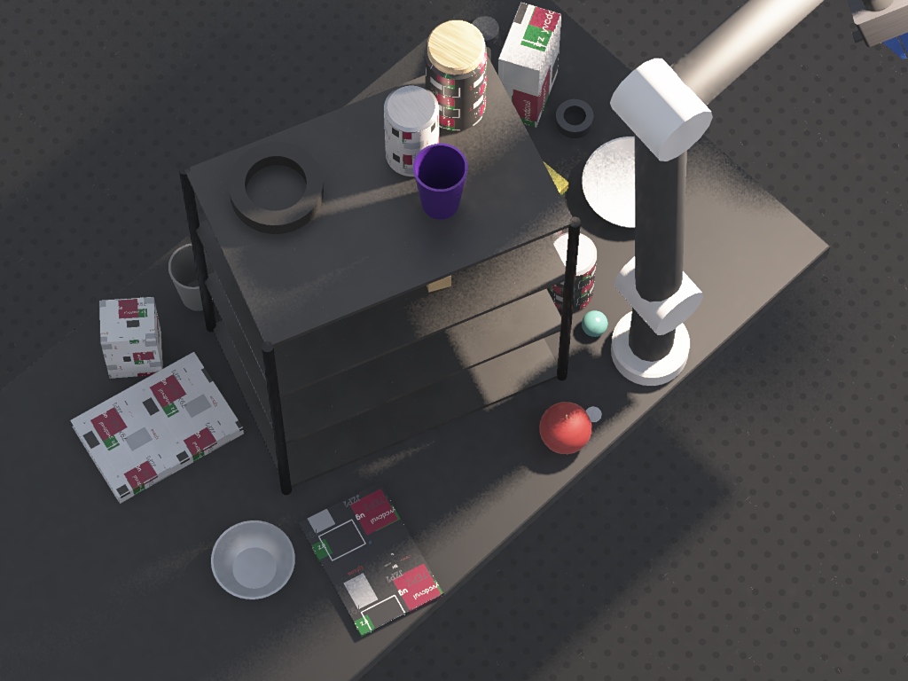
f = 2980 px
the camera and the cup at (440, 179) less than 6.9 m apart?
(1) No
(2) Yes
(2)
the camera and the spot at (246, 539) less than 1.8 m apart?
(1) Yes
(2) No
(2)
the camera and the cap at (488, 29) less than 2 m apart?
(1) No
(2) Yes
(1)
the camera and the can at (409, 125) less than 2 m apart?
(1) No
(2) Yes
(1)
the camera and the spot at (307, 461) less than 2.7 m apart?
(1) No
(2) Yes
(1)
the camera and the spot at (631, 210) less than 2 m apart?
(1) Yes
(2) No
(2)
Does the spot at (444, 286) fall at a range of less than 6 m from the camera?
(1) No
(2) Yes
(2)
